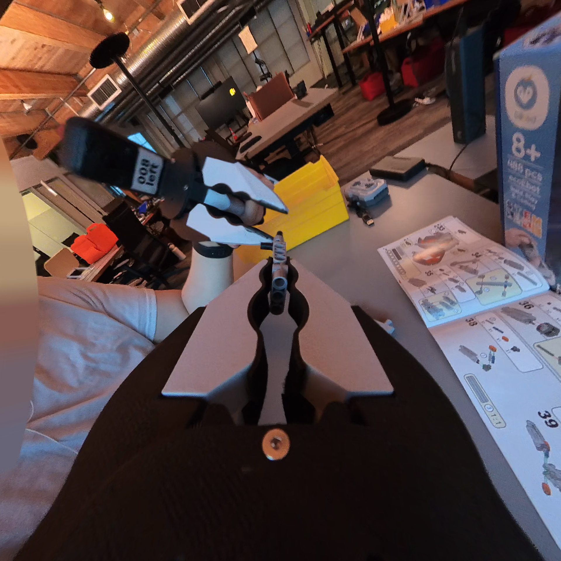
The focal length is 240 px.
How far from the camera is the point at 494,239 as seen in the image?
1.072 feet

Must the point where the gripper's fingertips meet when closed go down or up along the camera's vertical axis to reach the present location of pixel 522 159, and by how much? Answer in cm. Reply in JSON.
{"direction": "up", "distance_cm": 9.3}

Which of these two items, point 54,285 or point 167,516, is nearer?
point 167,516

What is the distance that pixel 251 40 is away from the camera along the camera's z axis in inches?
179.73

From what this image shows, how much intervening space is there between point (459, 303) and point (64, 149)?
1.353ft

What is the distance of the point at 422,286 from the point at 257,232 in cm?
25.0

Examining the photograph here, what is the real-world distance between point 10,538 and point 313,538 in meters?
0.373

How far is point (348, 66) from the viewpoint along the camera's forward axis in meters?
4.800

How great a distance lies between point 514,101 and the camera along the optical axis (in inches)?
7.40

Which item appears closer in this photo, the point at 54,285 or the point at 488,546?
the point at 488,546

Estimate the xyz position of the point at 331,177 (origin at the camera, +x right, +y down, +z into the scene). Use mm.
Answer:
(131, -266, 607)

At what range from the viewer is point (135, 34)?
494.1cm

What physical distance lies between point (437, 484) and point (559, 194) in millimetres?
262

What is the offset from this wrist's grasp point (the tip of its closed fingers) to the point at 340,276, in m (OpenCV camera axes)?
(0.114, 0.005, 0.290)

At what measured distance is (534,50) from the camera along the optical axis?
15.8 cm

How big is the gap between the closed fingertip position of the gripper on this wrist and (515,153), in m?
0.242

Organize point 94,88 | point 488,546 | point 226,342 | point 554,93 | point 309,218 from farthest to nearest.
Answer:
1. point 94,88
2. point 309,218
3. point 554,93
4. point 226,342
5. point 488,546

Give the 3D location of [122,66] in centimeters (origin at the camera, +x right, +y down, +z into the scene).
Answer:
(-139.3, -189.5, 208.1)

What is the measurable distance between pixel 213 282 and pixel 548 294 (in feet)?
1.395

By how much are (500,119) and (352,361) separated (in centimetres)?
27.9

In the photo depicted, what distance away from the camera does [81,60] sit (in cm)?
497.7

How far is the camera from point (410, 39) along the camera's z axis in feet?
7.668

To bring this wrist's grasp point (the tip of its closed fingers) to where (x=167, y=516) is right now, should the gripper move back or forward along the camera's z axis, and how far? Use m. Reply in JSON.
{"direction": "back", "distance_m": 0.112}

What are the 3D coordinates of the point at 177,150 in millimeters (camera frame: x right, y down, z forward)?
(-105, -133, 240)

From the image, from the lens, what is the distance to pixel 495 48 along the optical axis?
215.6 cm

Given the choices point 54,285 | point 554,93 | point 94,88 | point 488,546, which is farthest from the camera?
point 94,88

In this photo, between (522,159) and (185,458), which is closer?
(185,458)
